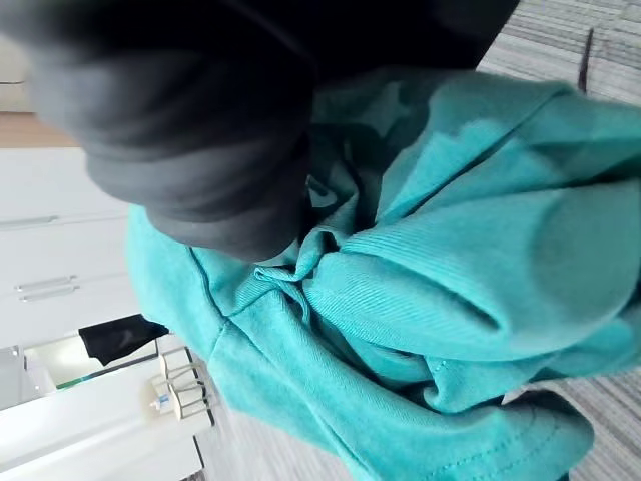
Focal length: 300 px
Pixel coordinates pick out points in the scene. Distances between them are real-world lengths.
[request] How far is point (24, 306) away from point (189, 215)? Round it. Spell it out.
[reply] one hundred sixty-two centimetres
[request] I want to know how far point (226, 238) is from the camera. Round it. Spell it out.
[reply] ten centimetres
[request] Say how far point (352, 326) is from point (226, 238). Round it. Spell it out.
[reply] five centimetres
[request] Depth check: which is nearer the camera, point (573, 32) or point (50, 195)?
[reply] point (573, 32)
